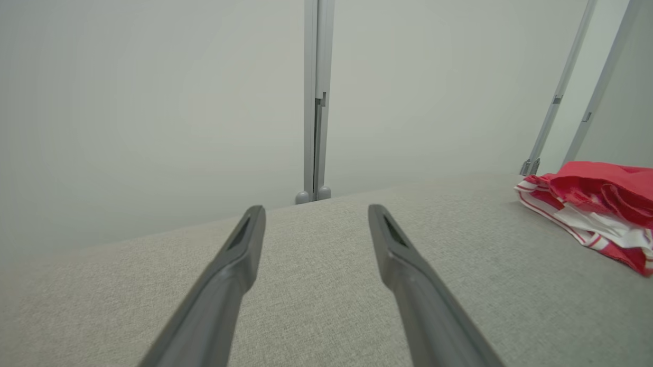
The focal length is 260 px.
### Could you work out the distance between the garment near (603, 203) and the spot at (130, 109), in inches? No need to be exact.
Just about 31 inches.

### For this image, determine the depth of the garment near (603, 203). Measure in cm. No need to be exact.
It's about 33 centimetres away.

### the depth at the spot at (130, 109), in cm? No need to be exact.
I'd estimate 49 centimetres.

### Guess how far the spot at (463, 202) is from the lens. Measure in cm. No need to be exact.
Somewhere near 43 centimetres.

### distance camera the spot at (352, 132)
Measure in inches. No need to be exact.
Depth: 29 inches.

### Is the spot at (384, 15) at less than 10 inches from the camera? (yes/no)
No.

